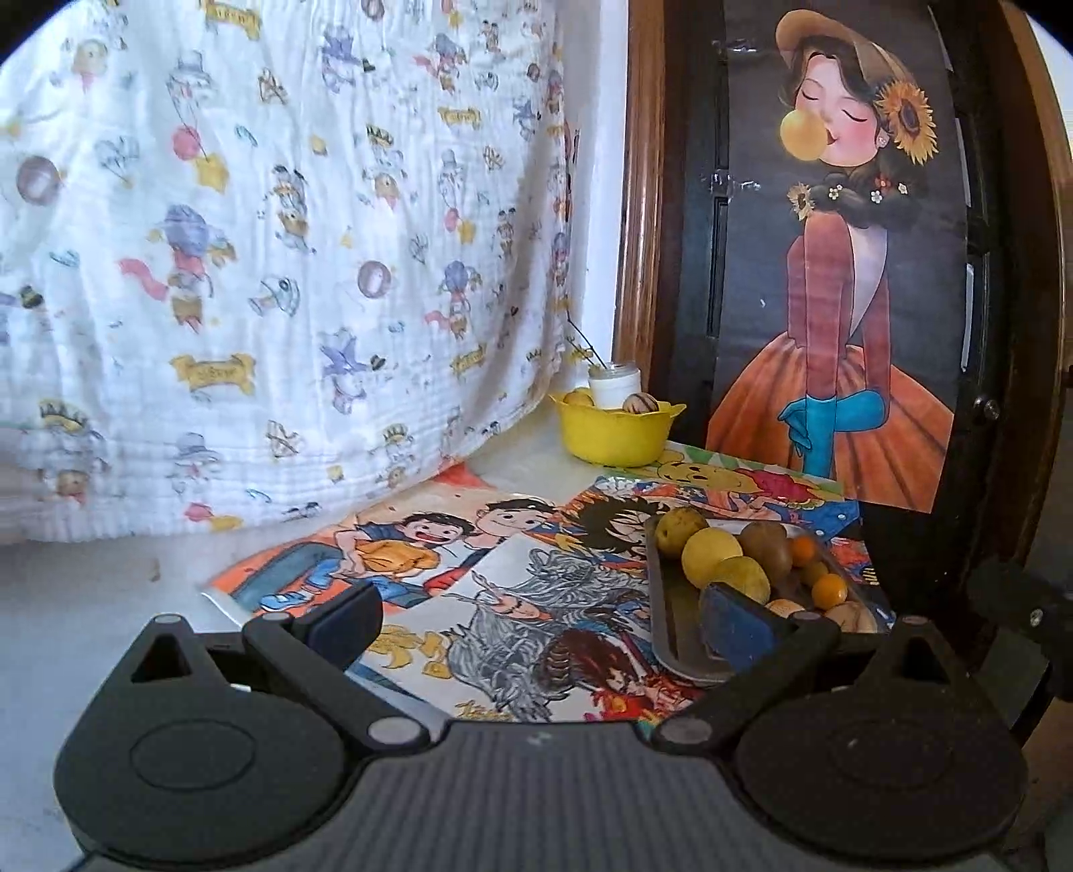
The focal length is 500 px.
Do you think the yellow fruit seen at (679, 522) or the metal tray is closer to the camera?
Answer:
metal tray
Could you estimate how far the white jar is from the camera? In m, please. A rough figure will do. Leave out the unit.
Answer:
0.73
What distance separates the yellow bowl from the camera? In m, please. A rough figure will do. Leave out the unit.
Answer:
0.73
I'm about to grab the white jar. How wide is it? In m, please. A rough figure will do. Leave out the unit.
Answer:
0.08
